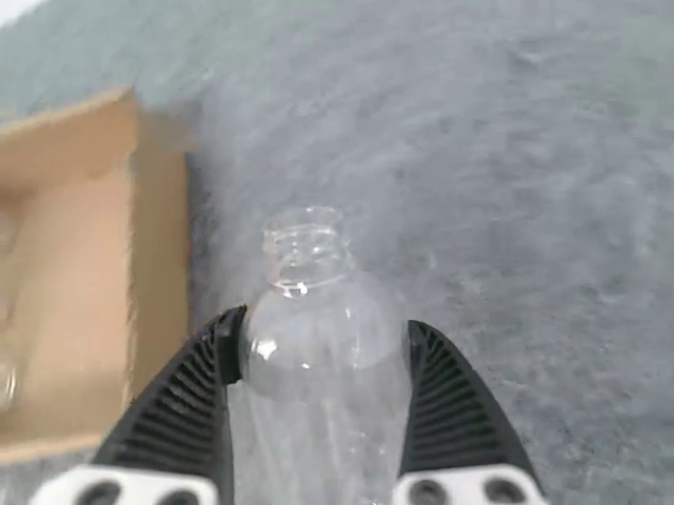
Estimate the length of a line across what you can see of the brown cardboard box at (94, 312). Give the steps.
True size ~ 16.0 cm
Edge pixels: (94, 100), (94, 445)
Apparent size = 445 - 100 = 345 px
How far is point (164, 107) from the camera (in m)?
0.298
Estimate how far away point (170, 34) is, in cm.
31.7
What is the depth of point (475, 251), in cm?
22.2
